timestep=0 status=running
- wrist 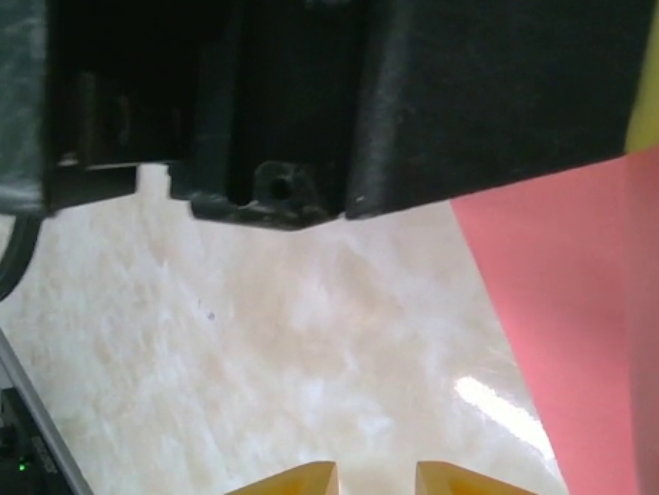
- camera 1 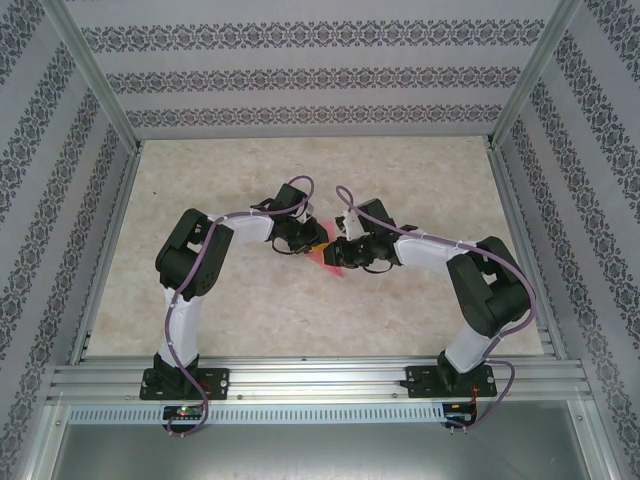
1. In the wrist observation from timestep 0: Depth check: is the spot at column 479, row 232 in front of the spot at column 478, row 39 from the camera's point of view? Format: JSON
{"result": false}
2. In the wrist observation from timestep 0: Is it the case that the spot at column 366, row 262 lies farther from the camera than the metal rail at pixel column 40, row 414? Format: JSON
{"result": false}
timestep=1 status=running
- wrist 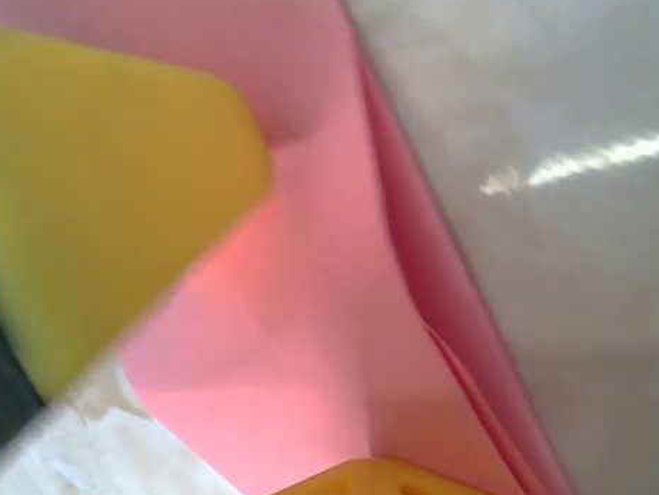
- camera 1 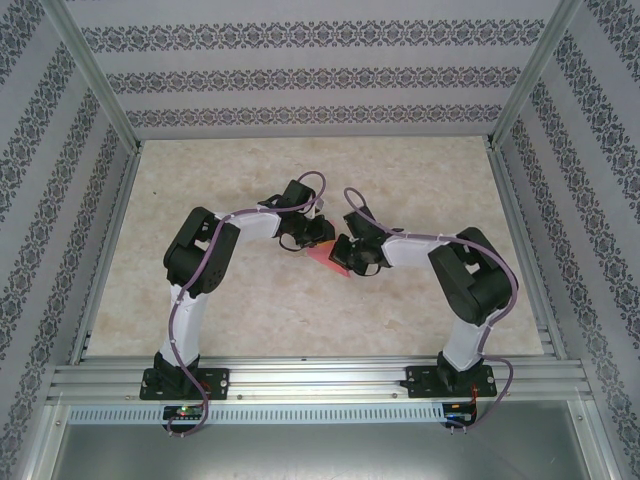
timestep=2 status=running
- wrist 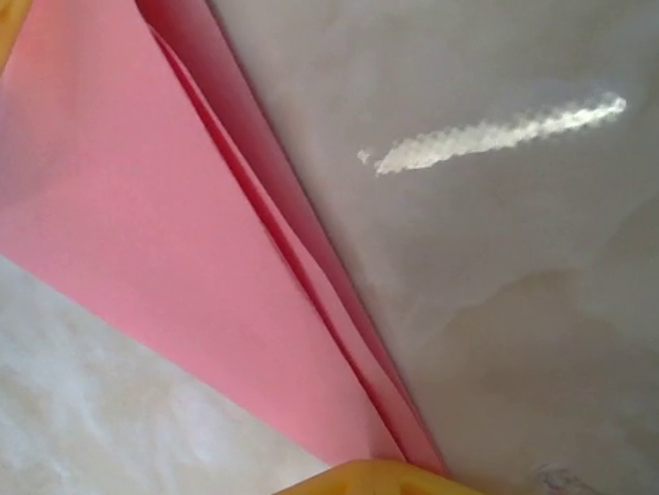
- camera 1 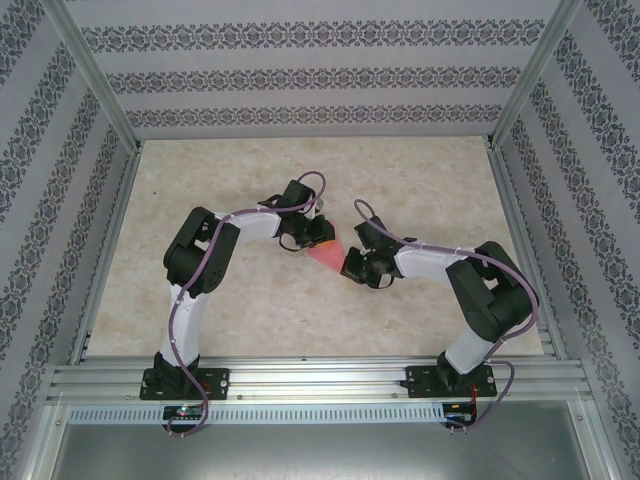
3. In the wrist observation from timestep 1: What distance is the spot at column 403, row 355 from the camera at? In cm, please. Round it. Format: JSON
{"result_cm": 8}
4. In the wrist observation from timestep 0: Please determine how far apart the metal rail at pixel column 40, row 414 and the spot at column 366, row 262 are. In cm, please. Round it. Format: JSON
{"result_cm": 36}
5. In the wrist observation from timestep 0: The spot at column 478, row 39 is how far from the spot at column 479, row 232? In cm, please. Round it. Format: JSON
{"result_cm": 8}
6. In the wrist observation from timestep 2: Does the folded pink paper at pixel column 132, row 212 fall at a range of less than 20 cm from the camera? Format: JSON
{"result": true}
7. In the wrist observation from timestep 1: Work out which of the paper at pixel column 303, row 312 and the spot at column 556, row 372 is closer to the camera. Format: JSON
{"result": "spot at column 556, row 372"}
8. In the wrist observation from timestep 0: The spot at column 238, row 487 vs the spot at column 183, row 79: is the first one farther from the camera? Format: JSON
{"result": true}
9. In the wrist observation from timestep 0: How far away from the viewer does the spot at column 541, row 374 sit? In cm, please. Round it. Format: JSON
{"result_cm": 13}
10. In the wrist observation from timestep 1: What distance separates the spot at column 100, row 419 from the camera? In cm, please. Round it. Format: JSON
{"result_cm": 15}
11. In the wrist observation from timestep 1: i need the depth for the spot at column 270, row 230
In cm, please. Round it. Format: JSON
{"result_cm": 9}
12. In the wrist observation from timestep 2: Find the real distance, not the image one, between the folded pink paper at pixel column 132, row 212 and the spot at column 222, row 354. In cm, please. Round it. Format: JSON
{"result_cm": 3}
